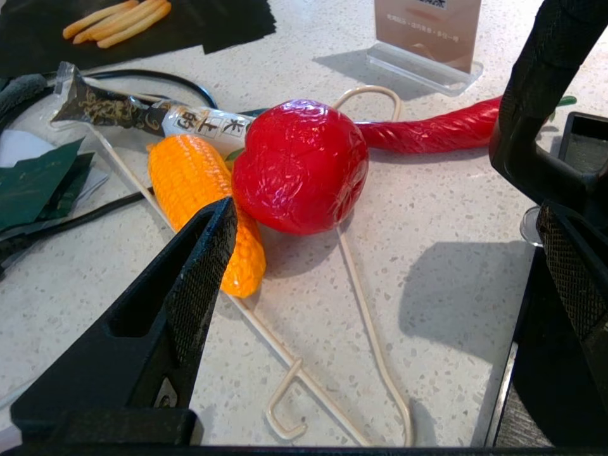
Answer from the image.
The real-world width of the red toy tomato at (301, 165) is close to 69 millimetres.
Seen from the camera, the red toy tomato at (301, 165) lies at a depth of 210 millimetres.
